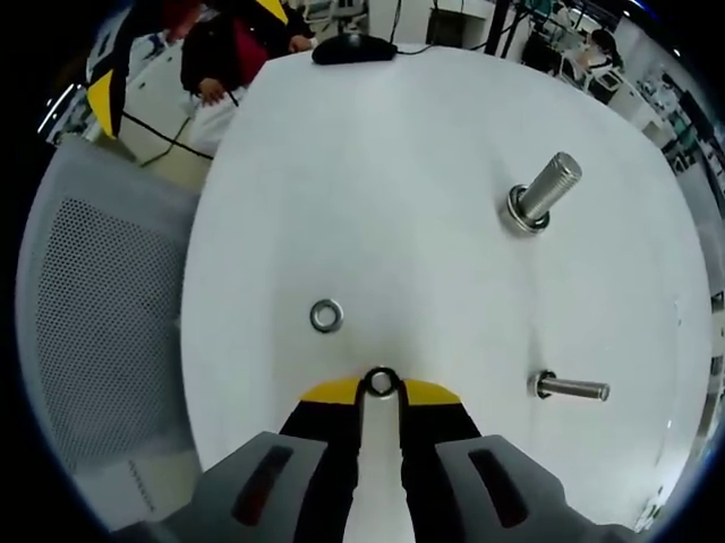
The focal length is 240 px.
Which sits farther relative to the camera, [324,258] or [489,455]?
[324,258]

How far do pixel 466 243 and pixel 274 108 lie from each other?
0.229 metres

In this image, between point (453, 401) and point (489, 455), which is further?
point (453, 401)

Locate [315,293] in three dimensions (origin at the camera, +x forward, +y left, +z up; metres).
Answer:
(0.138, 0.032, -0.010)

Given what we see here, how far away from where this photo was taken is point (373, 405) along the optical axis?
11.9cm

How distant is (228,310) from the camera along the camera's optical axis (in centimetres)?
13.7

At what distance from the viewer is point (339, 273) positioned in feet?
0.461

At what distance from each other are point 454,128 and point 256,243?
0.186m

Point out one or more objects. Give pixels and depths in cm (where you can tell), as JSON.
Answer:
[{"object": "thin silver metal washer", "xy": [381, 384], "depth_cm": 12.2}, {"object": "black computer mouse", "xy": [355, 49]}]

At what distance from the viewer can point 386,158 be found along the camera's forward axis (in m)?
0.163

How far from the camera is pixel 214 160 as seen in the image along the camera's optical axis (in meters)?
0.176

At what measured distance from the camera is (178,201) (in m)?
0.155

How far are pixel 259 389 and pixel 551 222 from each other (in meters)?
0.236

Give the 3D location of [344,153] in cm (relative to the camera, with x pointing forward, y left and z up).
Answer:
(16.6, 2.0, 9.4)

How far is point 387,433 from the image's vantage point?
114 millimetres

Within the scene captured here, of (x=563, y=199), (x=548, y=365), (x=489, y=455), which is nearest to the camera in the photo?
(x=489, y=455)

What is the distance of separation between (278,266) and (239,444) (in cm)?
12.4

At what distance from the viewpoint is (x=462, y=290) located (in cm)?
13.5
